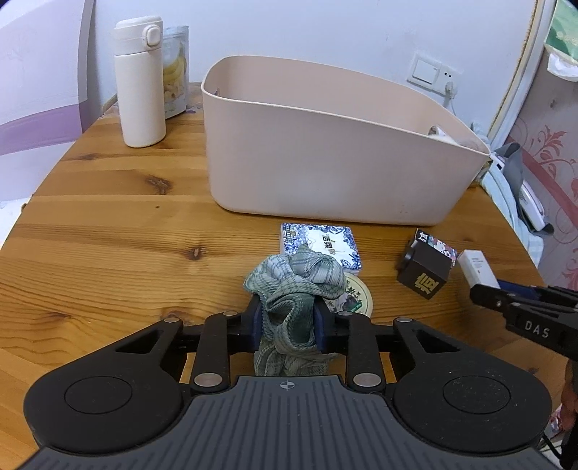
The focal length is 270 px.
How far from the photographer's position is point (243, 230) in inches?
9.75

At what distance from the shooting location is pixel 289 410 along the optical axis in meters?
0.050

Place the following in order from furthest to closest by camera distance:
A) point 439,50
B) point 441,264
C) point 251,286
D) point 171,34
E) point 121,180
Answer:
point 439,50
point 171,34
point 121,180
point 441,264
point 251,286

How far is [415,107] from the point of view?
340mm

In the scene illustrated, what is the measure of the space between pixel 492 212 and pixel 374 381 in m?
0.459

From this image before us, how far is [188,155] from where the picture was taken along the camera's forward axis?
317 mm

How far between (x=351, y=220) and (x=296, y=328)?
16.5cm

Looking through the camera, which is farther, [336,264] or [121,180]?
[121,180]

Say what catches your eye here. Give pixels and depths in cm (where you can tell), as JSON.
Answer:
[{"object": "snack pouch", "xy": [175, 69], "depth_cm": 34.6}, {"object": "white flask", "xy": [139, 83], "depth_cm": 25.1}, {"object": "blue-and-white patterned box", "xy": [320, 244]}, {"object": "round tin", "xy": [356, 295], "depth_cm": 19.3}, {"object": "crumpled green checked cloth", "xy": [294, 286], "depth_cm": 13.1}]

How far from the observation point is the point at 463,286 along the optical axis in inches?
9.61

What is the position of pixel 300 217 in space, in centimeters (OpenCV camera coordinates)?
(1.2, -1.9, 25.9)

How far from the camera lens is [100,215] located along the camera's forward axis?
230mm

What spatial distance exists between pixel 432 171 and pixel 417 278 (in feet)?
0.321

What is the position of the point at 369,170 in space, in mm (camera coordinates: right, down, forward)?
(67, -55, 211)

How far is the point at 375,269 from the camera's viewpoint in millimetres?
242

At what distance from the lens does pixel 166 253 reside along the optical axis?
21.6 centimetres

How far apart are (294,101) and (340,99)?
67 millimetres

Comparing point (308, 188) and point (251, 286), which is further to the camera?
point (308, 188)
